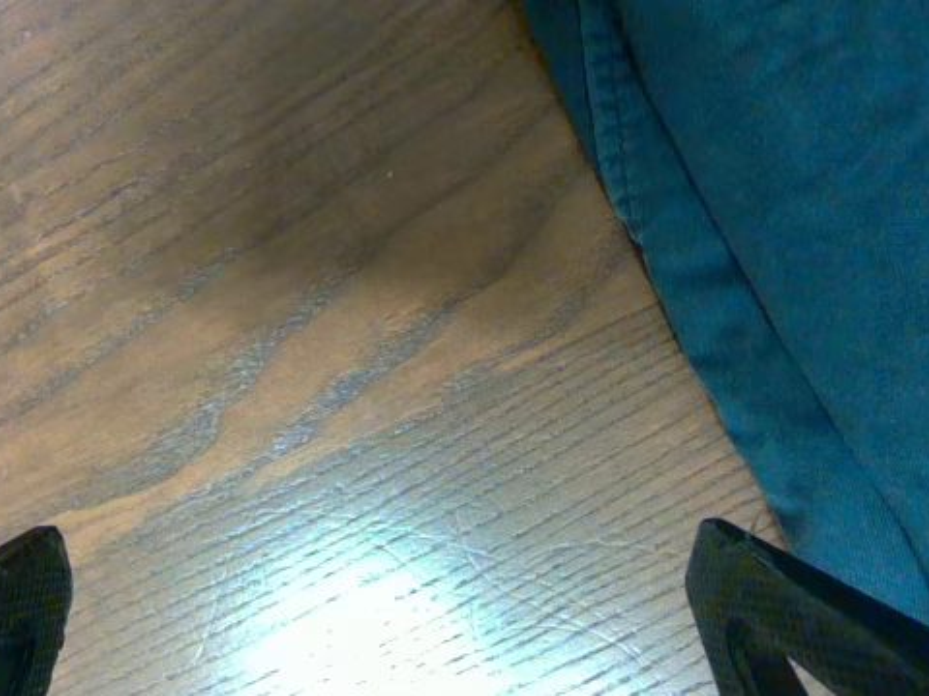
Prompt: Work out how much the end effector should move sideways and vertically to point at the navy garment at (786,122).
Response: Right by 4.0 inches and up by 2.3 inches.

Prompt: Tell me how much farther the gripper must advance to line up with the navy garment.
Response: About 3.6 inches.

